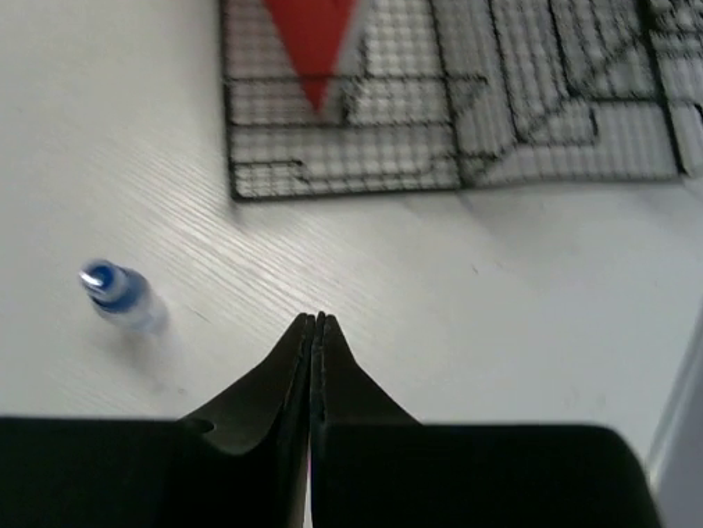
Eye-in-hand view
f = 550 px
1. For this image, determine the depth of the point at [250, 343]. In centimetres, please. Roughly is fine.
38 cm
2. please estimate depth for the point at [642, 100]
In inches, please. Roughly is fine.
20 in
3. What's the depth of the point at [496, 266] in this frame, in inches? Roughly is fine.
17 in
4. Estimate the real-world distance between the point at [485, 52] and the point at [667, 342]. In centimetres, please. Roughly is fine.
29 cm
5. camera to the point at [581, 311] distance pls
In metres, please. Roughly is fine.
0.44 m
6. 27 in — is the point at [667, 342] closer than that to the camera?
yes
